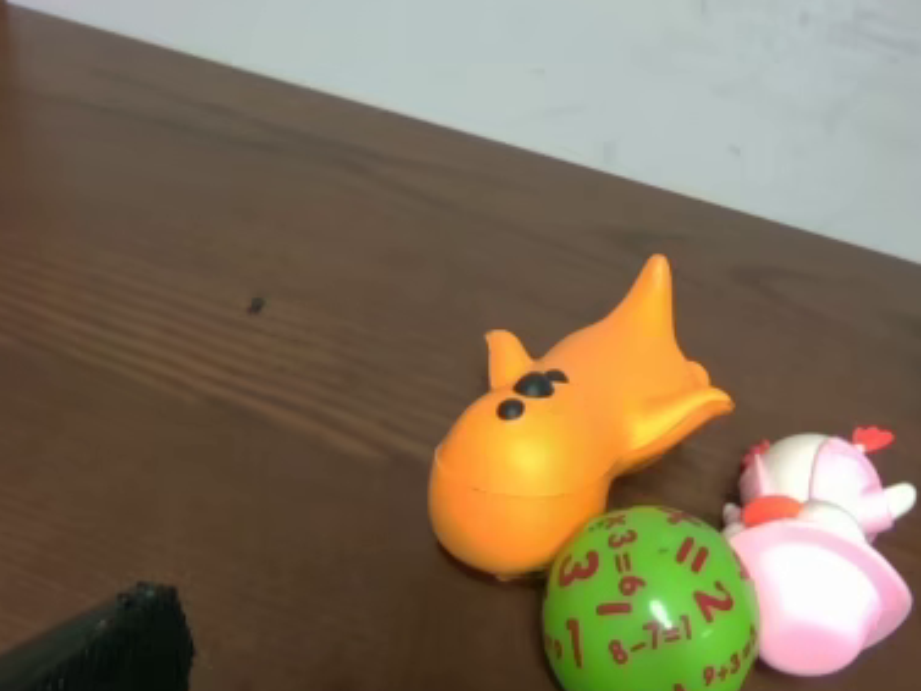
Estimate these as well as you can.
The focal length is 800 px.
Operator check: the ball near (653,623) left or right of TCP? Right
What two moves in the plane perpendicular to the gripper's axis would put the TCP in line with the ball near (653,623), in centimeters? Right: 2.8 centimeters, then down: 8.8 centimeters
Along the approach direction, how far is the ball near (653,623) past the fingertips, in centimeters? 8.8 centimeters
